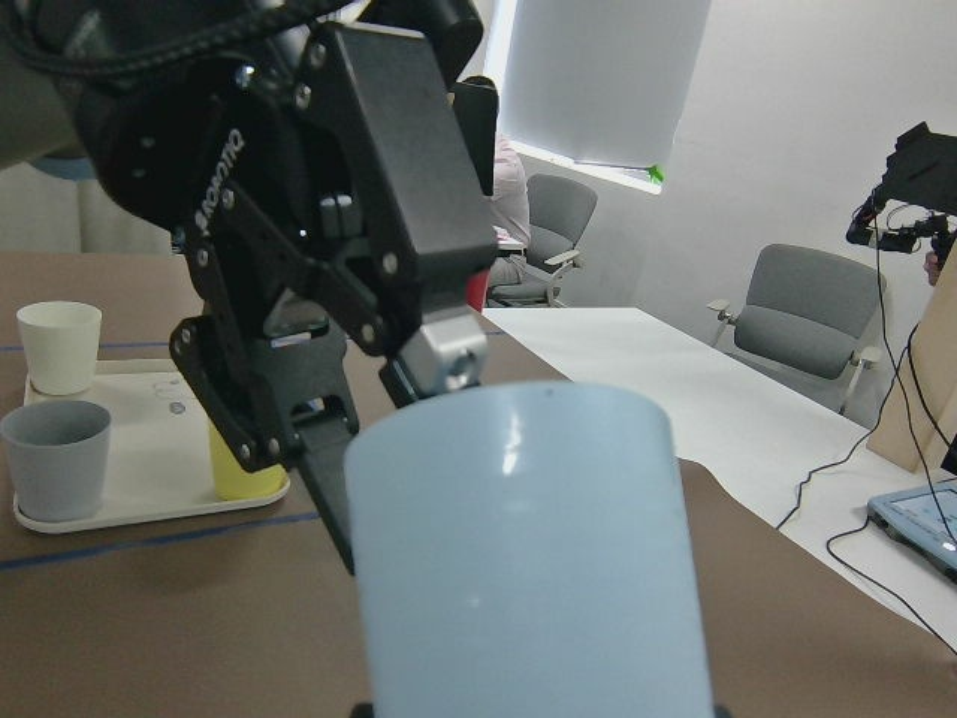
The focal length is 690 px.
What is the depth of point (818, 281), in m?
2.540
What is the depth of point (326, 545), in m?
0.596
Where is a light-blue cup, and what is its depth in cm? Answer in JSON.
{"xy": [524, 545], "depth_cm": 10.5}
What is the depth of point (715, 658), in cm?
55.2
